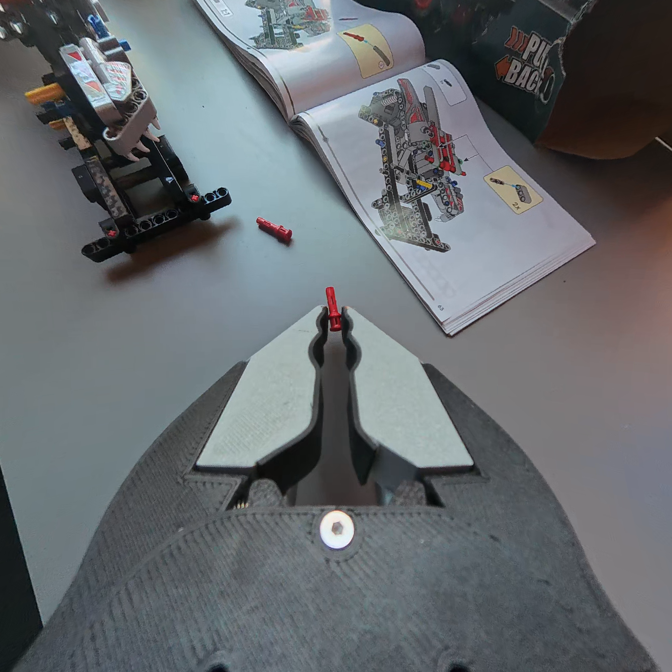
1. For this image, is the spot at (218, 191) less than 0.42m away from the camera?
Yes.
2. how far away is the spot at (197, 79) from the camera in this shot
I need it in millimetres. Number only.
224
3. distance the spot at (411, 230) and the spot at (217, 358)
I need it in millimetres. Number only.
144
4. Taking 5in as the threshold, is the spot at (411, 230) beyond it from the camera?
Yes.
